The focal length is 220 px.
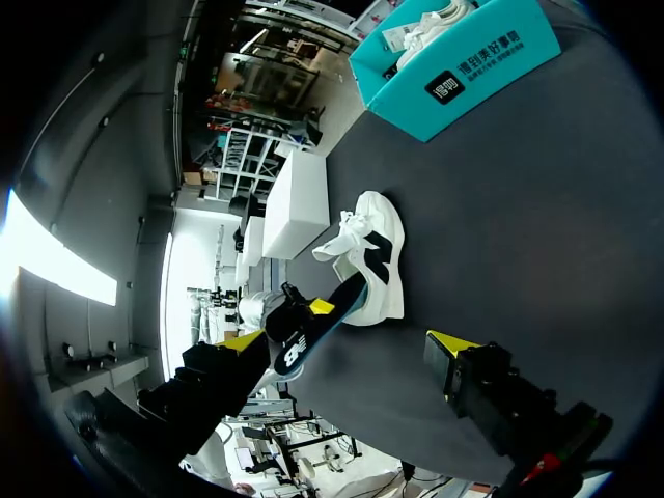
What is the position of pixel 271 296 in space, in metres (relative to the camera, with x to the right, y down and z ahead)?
(-0.183, 0.099, 0.497)

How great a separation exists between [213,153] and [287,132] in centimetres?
139.9

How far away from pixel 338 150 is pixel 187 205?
16.647ft

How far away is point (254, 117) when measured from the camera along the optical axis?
265.7cm

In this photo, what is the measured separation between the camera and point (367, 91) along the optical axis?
33.9 cm

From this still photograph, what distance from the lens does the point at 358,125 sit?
62.3cm

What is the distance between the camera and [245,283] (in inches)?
100.49

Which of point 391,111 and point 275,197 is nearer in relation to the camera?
point 391,111

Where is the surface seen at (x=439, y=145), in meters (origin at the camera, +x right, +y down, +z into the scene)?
(0.180, -0.214, 0.361)

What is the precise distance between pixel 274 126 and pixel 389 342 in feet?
11.689

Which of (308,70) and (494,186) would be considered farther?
(308,70)

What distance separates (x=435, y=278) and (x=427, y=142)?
27.4 centimetres

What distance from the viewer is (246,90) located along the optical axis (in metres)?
3.702

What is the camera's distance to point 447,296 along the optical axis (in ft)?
1.081

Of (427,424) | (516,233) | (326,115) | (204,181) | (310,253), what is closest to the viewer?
(516,233)

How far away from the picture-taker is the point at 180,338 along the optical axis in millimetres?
3331

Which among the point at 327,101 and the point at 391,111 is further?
the point at 327,101

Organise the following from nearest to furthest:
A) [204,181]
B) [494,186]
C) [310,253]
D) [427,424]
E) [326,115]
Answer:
[494,186]
[427,424]
[310,253]
[326,115]
[204,181]

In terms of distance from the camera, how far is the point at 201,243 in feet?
13.423

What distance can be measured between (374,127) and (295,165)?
303mm

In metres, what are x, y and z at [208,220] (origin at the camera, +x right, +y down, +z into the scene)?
(-3.234, -0.807, 4.273)

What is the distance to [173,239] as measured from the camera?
12.366ft

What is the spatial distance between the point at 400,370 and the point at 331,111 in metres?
3.534
